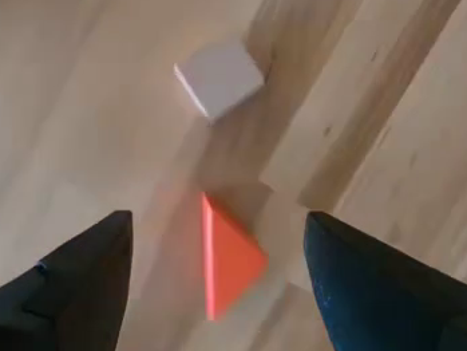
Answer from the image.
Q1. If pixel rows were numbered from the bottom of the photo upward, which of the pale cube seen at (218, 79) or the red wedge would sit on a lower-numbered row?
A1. the red wedge

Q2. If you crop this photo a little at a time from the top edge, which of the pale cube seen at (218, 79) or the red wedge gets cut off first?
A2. the pale cube

